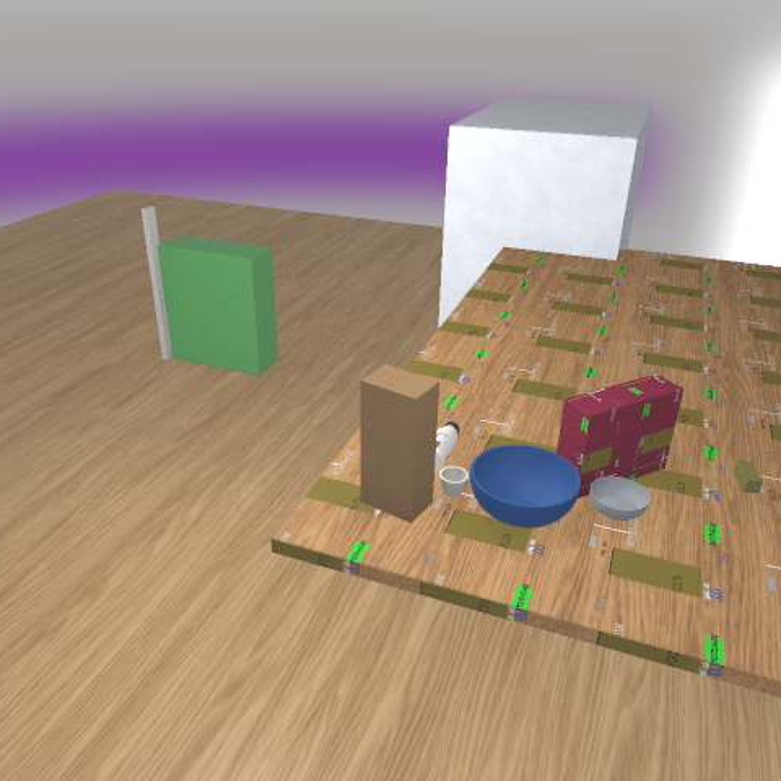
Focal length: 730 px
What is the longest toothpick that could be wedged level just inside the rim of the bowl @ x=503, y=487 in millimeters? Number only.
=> 161
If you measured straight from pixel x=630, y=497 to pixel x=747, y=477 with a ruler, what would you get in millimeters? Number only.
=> 208
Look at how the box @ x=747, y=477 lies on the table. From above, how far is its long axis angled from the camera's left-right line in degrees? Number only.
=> 85
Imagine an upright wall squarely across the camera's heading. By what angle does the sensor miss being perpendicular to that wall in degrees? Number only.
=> 62
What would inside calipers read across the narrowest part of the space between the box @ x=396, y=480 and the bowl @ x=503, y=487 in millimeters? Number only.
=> 57
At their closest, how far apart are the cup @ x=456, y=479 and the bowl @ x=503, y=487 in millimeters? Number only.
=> 16
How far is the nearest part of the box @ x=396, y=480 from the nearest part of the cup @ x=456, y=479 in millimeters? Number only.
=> 23
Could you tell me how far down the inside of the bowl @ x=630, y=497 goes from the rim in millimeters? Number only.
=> 29
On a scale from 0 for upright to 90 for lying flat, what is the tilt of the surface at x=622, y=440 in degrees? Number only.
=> 0
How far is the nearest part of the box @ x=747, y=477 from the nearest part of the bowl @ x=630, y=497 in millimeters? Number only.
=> 190
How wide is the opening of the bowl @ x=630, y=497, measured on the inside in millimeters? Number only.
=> 89
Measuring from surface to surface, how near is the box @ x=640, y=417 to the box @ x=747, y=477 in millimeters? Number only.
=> 115
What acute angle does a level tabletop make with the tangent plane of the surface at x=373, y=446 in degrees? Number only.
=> 90
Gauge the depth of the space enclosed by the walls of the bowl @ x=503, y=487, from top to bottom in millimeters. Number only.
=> 73
